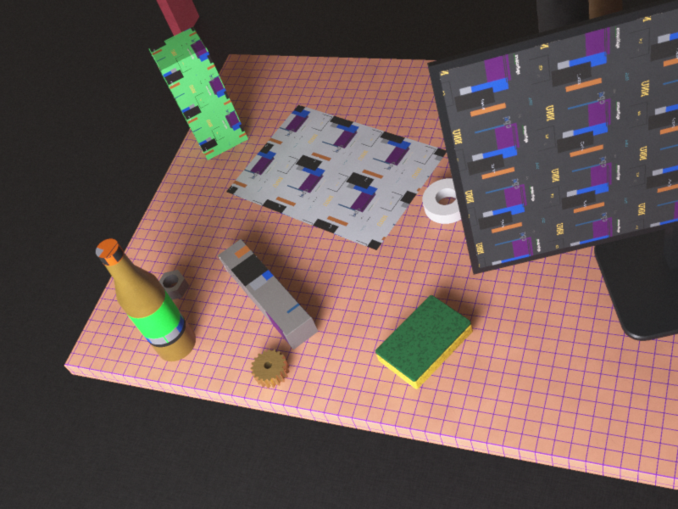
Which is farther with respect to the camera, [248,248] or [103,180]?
[103,180]

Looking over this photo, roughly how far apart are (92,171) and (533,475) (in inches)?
58.17

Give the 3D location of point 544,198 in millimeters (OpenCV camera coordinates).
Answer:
(232, -63, 1028)

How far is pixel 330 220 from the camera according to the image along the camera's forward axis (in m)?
1.39

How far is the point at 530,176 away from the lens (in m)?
1.00

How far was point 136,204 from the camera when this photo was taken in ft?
7.88

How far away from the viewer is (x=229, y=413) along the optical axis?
194.5 cm

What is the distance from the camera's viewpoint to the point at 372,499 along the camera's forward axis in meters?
1.75

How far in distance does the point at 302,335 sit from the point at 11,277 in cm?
135.8

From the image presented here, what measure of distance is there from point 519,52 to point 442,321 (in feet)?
1.45

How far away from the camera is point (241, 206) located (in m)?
1.45

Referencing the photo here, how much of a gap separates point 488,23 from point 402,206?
129.6 centimetres

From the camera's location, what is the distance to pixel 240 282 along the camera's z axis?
1316 mm

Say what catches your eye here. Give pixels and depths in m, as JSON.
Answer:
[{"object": "box", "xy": [199, 92], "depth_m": 1.433}]

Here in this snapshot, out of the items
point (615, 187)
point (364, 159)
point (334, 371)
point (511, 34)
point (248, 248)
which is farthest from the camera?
point (511, 34)

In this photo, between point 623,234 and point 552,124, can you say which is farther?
point 623,234

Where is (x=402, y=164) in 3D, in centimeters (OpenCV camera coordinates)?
(9.9, -14.1, 142.0)

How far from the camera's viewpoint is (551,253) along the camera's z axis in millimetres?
1109
